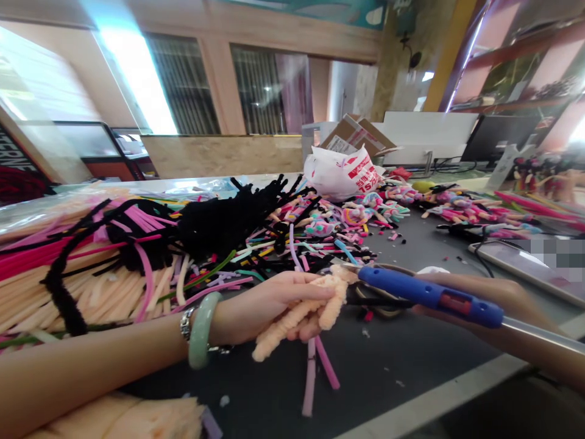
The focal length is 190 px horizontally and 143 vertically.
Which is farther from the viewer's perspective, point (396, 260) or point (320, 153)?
point (320, 153)

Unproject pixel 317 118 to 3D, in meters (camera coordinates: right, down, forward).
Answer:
(0.491, -2.509, 3.585)

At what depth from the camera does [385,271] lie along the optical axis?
17.0 cm

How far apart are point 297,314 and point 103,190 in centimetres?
64.4

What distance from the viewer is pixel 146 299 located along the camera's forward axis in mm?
255

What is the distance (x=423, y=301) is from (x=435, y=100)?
244.1 centimetres

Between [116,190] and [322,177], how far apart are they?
22.14 inches

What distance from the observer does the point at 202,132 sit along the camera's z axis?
2.211 metres

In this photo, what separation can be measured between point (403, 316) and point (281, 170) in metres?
2.456

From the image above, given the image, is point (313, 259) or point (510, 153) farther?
point (510, 153)

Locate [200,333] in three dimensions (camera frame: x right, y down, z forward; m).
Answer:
(-0.071, 0.118, 0.154)

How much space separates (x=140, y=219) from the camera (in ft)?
1.341

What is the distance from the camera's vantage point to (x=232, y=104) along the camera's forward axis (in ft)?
6.323

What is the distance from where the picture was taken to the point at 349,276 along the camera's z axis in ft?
0.656

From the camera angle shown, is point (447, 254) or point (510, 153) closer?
point (447, 254)

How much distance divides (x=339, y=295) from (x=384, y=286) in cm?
4.6

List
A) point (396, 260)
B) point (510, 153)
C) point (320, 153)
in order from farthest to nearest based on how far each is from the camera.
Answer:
point (510, 153)
point (320, 153)
point (396, 260)

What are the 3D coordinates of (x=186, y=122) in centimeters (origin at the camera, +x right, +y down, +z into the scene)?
(-106.8, -131.6, 206.5)

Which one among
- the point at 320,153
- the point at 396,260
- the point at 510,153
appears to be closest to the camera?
the point at 396,260

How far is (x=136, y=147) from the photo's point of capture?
117.78 inches

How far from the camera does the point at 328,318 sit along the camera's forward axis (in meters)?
0.165

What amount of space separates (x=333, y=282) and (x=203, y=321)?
0.406ft

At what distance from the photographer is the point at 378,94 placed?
6.723 feet
